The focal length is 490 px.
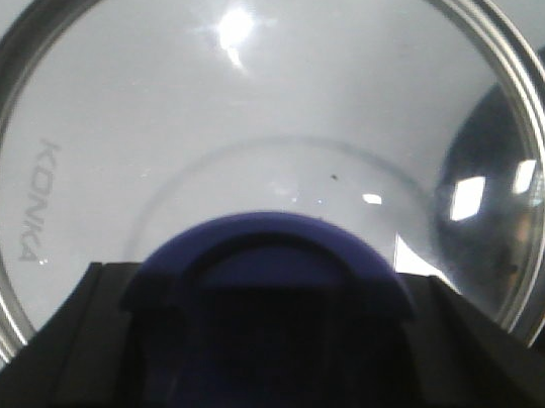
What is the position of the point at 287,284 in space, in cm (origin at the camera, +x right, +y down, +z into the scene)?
(0.3, 1.5, 9.5)

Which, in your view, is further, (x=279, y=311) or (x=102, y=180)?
(x=102, y=180)

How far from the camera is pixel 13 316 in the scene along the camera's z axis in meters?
0.16

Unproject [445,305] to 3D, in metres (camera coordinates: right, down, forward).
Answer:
(0.033, 0.020, 0.097)

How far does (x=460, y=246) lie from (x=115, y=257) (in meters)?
0.17

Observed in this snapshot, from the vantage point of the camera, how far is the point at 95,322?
0.09 meters

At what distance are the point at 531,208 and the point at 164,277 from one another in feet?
0.45

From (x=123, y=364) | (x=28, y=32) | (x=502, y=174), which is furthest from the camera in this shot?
(x=502, y=174)

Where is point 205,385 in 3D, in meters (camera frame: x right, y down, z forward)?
(-0.013, 0.035, 0.097)

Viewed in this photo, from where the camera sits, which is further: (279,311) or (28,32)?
(28,32)

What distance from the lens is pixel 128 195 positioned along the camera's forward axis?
0.812 ft

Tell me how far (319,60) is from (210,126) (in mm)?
61

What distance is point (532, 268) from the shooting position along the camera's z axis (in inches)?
6.45

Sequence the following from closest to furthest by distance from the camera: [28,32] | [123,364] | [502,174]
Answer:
[123,364], [28,32], [502,174]

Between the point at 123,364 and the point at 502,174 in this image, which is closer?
the point at 123,364

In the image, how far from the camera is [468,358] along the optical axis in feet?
0.28

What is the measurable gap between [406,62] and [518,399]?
0.19 metres

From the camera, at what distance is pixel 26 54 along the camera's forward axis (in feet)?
0.51

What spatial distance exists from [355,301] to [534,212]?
0.10 metres

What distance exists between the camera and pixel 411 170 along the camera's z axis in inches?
9.63

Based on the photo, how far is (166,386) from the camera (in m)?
0.10

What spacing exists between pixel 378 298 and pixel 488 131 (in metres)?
0.17

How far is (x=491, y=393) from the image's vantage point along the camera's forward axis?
0.260 feet
